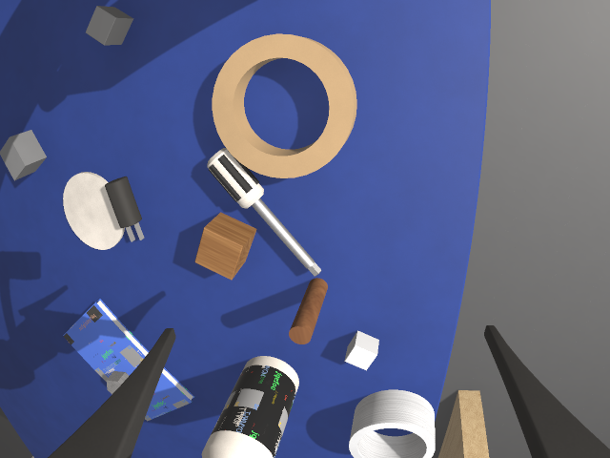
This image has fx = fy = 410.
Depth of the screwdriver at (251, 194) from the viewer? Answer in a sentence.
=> Its depth is about 333 millimetres.
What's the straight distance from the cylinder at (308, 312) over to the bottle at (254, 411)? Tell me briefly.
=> Approximately 121 millimetres.
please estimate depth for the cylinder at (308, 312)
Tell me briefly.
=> Around 329 millimetres.
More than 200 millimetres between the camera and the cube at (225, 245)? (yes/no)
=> Yes
